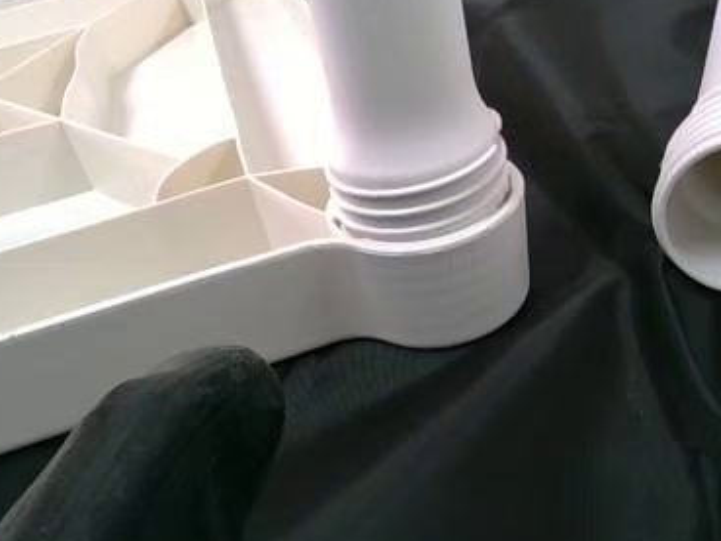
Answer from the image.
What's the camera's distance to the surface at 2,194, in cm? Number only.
32.3

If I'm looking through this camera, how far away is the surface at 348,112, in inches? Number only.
7.5

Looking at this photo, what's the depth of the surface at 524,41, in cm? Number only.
37.5

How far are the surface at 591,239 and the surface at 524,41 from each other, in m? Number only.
0.169

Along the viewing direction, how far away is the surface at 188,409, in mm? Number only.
80

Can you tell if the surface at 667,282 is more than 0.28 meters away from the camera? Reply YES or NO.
NO

